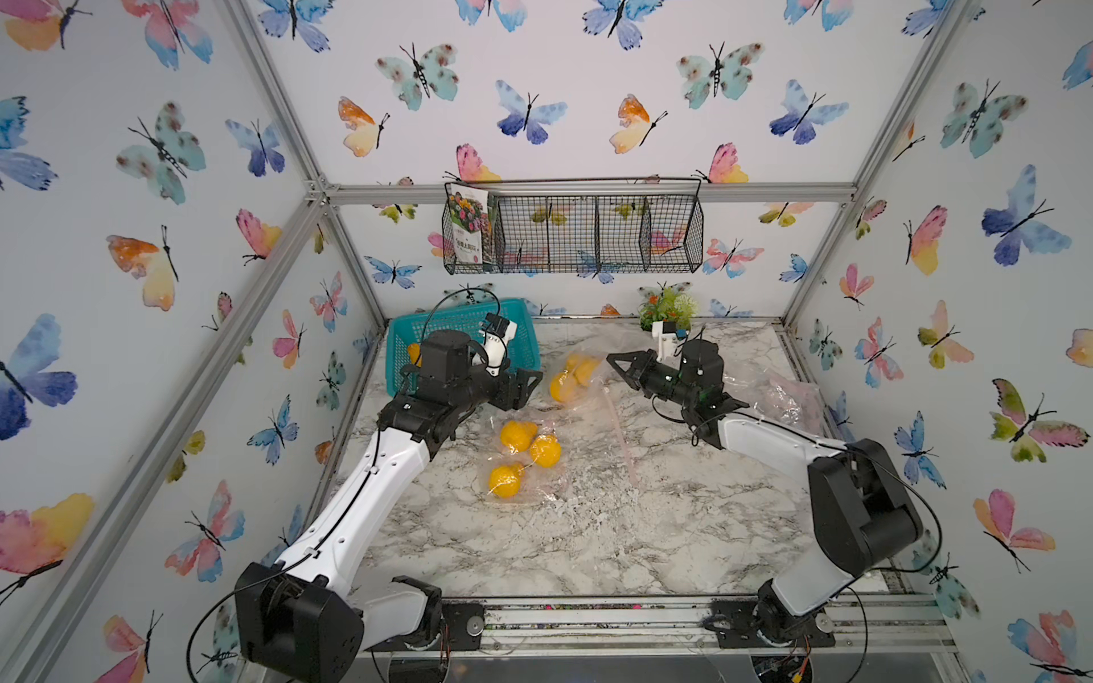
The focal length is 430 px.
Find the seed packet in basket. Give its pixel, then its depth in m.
(468, 216), 0.908 m
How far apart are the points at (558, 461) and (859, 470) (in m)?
0.568
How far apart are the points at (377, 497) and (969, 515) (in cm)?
89.5
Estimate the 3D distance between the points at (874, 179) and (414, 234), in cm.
103.6
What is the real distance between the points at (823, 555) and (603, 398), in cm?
58.6
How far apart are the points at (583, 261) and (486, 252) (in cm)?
29.4
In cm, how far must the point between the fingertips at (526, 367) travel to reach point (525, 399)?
9.0
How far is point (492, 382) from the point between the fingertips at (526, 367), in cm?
11.2
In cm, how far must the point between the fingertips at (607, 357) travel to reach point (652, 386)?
12.0
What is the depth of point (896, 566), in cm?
86.0
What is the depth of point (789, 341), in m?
1.236
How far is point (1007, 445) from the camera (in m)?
0.642
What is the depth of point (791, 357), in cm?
117.7
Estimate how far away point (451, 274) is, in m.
0.959
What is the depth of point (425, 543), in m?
0.847
